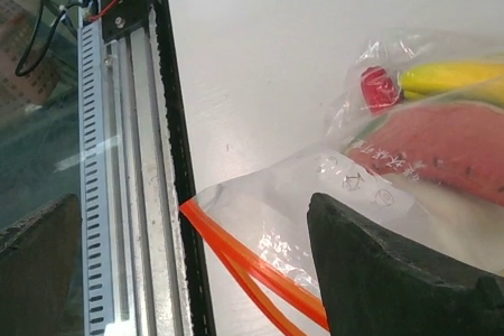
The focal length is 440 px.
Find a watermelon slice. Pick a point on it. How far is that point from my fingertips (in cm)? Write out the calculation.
Where the fingertips would meet: at (192, 202), depth: about 14.9 cm
Watermelon slice: at (490, 152), depth: about 27.6 cm
Ahead = object depth - fingertip depth = 27.6 - 14.9 = 12.7 cm
Right of the fingertips: about 18.7 cm
Down from the fingertips: about -1.7 cm
Straight-line distance = sqrt(ahead^2 + right^2 + down^2) = sqrt(12.7^2 + 18.7^2 + (-1.7)^2) = 22.7 cm
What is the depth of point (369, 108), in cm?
35.2
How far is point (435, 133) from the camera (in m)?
0.293
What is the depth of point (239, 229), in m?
0.276
